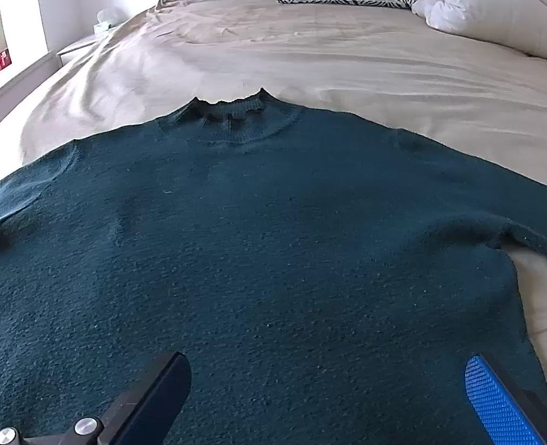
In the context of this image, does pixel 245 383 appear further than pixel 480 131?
No

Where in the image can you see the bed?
(445, 71)

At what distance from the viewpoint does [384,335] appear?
7.22 inches

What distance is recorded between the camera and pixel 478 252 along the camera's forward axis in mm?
217

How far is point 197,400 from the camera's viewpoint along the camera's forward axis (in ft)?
0.54

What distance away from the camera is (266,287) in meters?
0.22

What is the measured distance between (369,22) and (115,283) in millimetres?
1062

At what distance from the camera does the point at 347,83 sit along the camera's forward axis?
1.596 ft

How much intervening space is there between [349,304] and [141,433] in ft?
0.51

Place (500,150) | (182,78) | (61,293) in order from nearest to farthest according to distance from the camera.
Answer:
(61,293) → (500,150) → (182,78)

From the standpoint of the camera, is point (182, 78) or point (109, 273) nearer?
point (109, 273)

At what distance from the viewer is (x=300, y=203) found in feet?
0.89

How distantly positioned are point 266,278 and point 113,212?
162mm

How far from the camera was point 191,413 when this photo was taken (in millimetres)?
160

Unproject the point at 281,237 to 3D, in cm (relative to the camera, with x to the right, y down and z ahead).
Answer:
(0.6, 1.1, 24.7)

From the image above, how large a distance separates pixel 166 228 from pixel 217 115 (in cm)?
19.0

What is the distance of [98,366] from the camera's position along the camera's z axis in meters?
0.18

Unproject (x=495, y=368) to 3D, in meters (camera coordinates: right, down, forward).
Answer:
(0.067, 0.044, 0.079)
